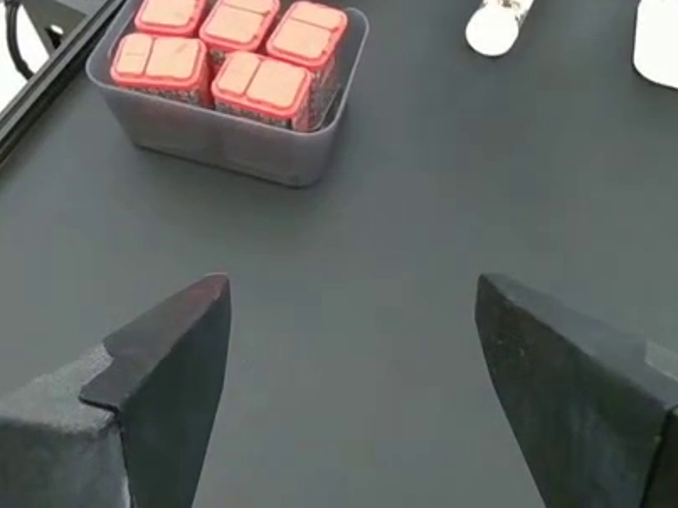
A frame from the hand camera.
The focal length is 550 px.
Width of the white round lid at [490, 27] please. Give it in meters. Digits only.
0.047
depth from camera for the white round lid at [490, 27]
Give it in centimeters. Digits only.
52.0
